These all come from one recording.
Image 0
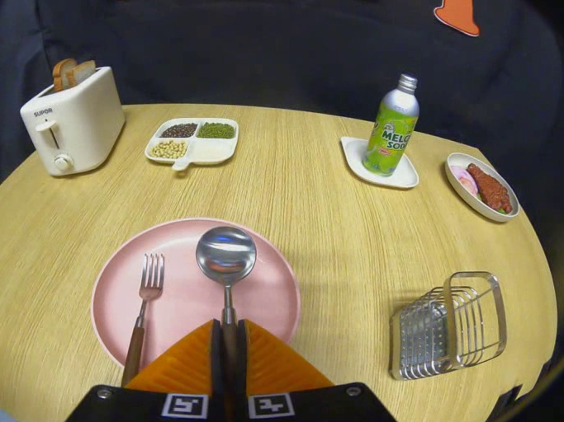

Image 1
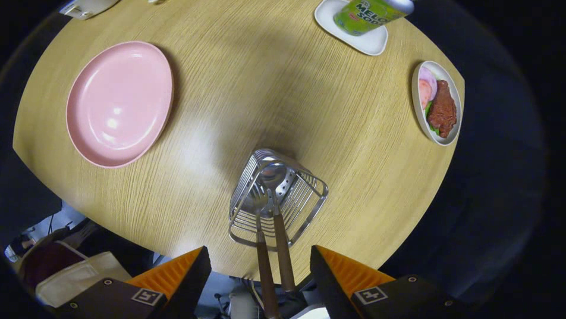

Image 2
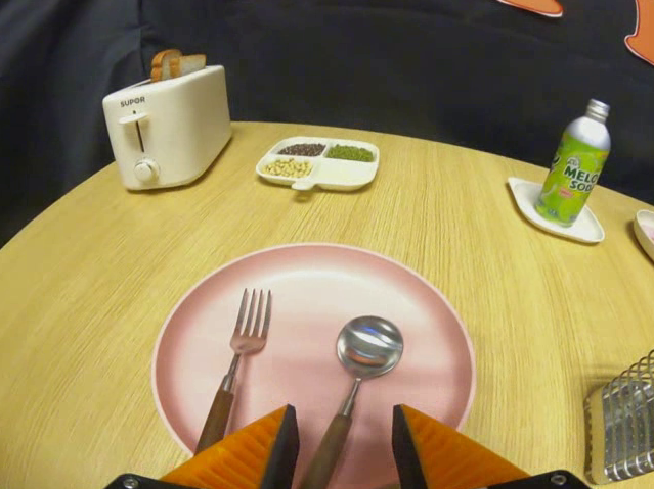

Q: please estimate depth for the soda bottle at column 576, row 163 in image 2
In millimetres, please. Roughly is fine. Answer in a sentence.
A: The depth of the soda bottle at column 576, row 163 in image 2 is 305 mm.
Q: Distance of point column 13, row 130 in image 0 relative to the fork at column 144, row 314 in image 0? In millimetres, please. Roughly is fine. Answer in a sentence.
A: The Euclidean distance from the fork at column 144, row 314 in image 0 to point column 13, row 130 in image 0 measures 943 mm.
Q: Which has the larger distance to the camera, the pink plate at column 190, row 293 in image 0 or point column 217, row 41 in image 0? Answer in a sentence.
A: Seen from the camera, of the pink plate at column 190, row 293 in image 0 and point column 217, row 41 in image 0 the further one is point column 217, row 41 in image 0.
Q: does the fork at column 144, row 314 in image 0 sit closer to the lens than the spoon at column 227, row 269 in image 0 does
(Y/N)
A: N
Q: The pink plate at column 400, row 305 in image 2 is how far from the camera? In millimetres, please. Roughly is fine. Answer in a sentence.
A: In camera coordinates, the pink plate at column 400, row 305 in image 2 has a depth of 246 mm.
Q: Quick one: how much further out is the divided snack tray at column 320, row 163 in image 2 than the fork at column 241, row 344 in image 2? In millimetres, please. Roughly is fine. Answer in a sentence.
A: Along the optical axis, the divided snack tray at column 320, row 163 in image 2 is offset behind the fork at column 241, row 344 in image 2 by 225 mm.
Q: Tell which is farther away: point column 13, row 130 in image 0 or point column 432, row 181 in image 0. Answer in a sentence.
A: From the camera's viewpoint, the farther of point column 13, row 130 in image 0 and point column 432, row 181 in image 0 is point column 13, row 130 in image 0.
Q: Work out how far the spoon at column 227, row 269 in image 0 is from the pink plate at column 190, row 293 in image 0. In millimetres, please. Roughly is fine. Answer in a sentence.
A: distance from the spoon at column 227, row 269 in image 0 to the pink plate at column 190, row 293 in image 0 is roughly 118 mm
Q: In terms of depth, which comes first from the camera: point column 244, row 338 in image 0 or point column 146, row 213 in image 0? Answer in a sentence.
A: Of point column 146, row 213 in image 0 and point column 244, row 338 in image 0, the one nearer the lens is point column 244, row 338 in image 0.
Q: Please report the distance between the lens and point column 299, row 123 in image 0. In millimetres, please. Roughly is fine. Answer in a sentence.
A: Judging by eye, point column 299, row 123 in image 0 is 568 mm from the camera.
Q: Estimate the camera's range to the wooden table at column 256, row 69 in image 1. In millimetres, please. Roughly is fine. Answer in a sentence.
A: From the lens, the wooden table at column 256, row 69 in image 1 is about 240 mm away.
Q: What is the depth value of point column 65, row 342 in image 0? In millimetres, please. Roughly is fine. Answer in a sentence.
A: The camera depth at point column 65, row 342 in image 0 is 177 mm.
